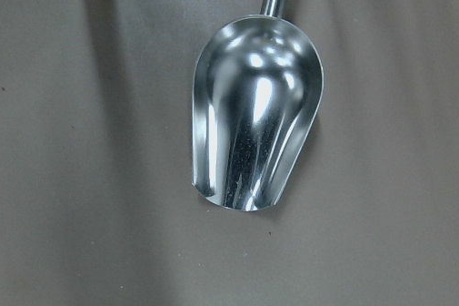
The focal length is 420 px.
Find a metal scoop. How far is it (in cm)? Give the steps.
Location: (254, 124)
Edge pixels: (257, 15), (257, 209)
Apparent size = 209 − 15 = 194 px
True size ≈ 14.9 cm
Depth = focal length × true size / apparent size = 420 × 14.9 / 194 = 32.3 cm
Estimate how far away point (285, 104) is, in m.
0.32
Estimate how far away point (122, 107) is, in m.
0.35
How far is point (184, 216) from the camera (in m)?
0.35
